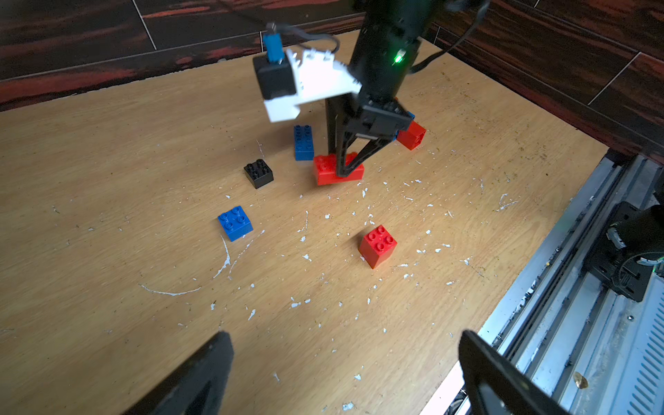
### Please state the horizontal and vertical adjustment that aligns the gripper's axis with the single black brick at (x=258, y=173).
12.1cm left / 2.6cm down

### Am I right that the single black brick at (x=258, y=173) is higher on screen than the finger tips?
yes

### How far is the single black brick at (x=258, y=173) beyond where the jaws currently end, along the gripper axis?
27.5cm

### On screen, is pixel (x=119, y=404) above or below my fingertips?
below

